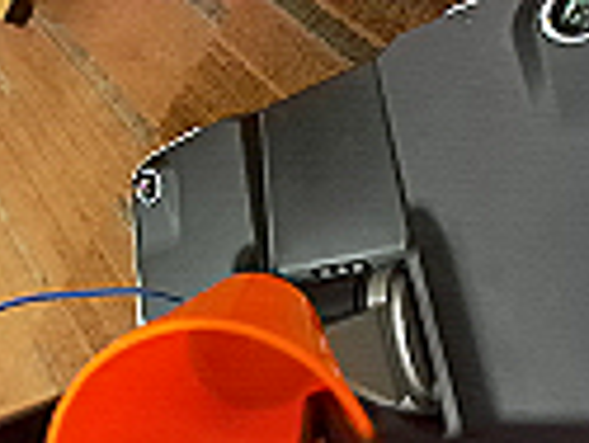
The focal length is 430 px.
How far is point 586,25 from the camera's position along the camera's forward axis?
37.8cm

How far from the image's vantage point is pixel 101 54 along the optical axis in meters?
1.075

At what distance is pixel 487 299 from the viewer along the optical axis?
1.306ft

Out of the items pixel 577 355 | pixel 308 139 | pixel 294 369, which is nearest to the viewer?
pixel 294 369

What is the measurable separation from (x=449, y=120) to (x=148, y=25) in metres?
0.839

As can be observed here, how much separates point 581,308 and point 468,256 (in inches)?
3.90

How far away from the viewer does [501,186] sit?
405mm

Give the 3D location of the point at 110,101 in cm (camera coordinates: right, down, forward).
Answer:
(-46.9, -30.8, 106.4)

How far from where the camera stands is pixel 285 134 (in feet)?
1.852

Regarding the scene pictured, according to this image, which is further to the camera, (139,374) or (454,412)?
(454,412)

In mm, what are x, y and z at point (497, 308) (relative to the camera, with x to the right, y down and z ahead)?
(183, 79, 395)

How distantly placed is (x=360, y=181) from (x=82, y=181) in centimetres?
91.5

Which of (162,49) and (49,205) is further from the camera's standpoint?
(49,205)

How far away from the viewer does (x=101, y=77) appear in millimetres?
1078

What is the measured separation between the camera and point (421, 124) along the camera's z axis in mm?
437

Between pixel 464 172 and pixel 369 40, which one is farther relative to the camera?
pixel 369 40

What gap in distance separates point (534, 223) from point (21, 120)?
1.395m

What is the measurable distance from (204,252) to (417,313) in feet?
0.965

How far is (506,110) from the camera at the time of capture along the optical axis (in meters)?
0.406

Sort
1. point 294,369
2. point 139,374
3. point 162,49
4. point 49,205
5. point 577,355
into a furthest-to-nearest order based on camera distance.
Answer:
point 49,205, point 162,49, point 577,355, point 294,369, point 139,374

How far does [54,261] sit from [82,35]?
636 mm

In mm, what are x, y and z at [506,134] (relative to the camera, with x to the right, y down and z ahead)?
(196, -81, 406)

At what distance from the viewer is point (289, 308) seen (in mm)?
143
